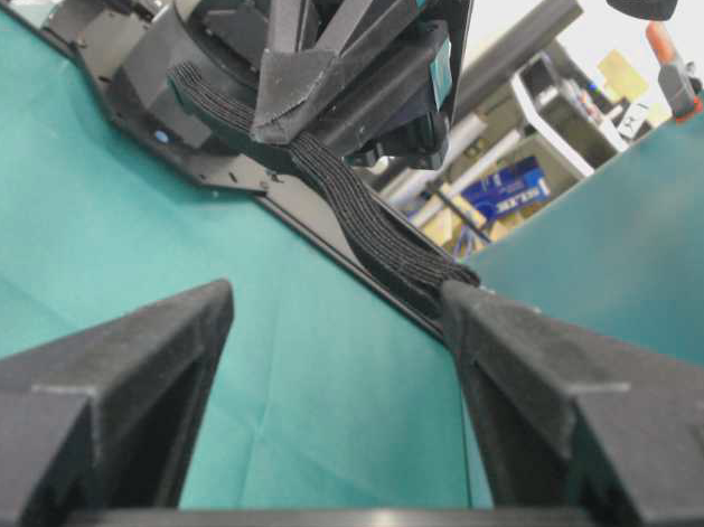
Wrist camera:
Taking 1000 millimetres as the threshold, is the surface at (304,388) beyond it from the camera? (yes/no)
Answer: No.
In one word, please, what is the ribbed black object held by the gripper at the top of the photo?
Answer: Strap
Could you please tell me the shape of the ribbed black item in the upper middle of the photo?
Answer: Long, narrow and flat
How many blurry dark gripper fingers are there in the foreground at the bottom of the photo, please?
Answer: Two
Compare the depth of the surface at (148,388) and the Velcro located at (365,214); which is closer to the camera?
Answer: surface at (148,388)
